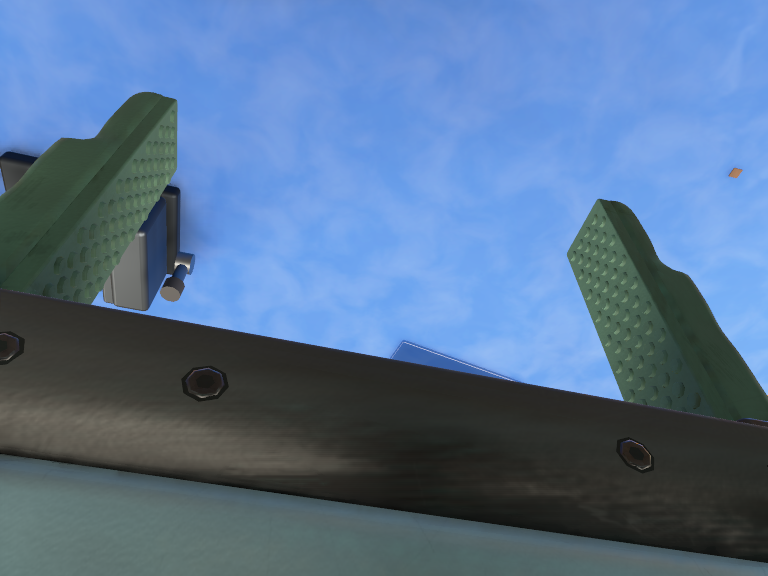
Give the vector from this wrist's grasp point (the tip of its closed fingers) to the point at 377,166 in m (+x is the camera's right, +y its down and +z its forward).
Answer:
(-0.007, -0.071, 0.308)

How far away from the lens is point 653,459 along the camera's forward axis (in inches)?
2.62

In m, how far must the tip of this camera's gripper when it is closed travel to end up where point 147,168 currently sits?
0.06

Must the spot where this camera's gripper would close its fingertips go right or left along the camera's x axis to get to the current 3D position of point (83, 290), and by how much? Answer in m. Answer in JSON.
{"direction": "left", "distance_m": 0.056}

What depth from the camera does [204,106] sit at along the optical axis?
0.43 metres

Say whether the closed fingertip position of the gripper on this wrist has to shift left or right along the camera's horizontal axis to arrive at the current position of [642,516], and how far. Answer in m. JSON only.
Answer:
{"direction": "right", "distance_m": 0.026}

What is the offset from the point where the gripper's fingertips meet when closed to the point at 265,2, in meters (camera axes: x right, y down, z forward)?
(-0.082, -0.166, 0.230)

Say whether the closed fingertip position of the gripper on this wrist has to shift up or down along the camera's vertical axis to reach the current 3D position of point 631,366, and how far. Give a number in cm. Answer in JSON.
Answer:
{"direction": "down", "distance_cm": 4.5}

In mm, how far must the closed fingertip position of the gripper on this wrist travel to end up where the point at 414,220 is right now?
343

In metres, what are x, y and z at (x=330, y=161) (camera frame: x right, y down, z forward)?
(-0.044, -0.103, 0.456)

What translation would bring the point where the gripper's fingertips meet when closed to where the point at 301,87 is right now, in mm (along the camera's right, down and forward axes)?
(-63, -122, 267)

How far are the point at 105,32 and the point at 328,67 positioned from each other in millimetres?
158

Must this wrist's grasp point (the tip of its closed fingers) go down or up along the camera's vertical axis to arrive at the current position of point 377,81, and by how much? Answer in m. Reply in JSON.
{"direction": "up", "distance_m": 0.125}

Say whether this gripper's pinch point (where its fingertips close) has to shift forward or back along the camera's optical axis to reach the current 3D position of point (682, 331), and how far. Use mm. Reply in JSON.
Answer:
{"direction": "back", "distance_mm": 38}

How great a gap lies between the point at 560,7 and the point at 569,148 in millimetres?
107

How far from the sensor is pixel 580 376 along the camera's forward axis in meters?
0.62

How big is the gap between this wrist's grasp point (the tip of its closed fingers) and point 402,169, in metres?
0.32

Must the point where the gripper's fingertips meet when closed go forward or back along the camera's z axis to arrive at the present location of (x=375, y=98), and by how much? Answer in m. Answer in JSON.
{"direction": "forward", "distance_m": 0.271}

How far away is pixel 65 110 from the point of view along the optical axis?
432 millimetres
